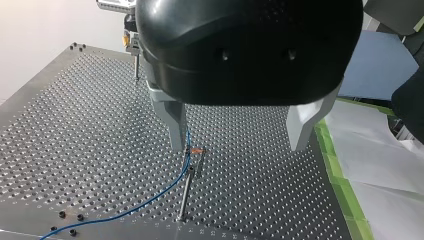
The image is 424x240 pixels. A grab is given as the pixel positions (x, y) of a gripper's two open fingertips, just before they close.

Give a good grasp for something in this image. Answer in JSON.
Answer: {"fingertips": [[171, 163], [215, 167]]}

